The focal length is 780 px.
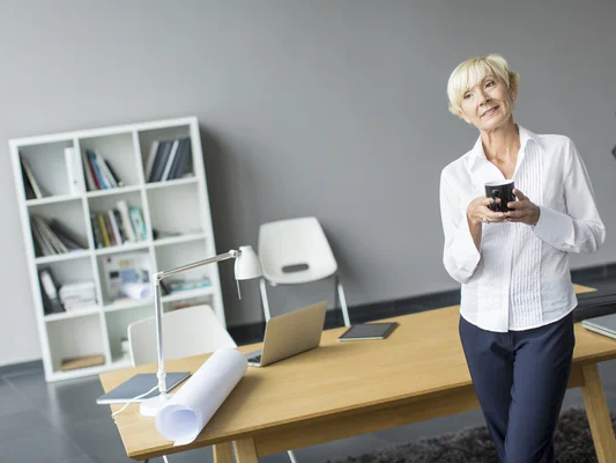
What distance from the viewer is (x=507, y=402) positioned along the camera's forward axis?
2276 mm

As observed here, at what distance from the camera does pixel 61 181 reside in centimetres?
558

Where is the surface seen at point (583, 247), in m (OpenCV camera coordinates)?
(0.77, 0.04, 2.20)

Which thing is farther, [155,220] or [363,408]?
[155,220]

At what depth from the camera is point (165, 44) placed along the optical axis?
569 centimetres

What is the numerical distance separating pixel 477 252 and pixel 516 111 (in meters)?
4.67

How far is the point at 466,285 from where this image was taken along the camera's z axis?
7.64 feet

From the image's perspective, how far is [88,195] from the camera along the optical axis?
534 cm

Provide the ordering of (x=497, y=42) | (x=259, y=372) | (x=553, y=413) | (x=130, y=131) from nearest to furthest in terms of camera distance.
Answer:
(x=553, y=413) → (x=259, y=372) → (x=130, y=131) → (x=497, y=42)

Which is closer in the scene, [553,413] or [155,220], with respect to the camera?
[553,413]

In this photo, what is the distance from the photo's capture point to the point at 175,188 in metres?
5.75

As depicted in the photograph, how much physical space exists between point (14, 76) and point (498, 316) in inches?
172

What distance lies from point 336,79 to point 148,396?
3967mm

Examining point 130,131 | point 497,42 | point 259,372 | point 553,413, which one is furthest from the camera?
point 497,42

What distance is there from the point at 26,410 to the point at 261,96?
108 inches

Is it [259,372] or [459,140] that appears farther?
[459,140]

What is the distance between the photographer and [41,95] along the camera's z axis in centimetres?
553

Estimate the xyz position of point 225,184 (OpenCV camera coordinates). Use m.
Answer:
(-0.62, -0.35, 5.91)

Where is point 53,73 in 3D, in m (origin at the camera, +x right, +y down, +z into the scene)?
(-1.80, -1.12, 5.54)

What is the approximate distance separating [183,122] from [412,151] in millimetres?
1860

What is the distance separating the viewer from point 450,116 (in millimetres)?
6293

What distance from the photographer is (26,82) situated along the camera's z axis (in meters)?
5.50

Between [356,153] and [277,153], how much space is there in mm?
627
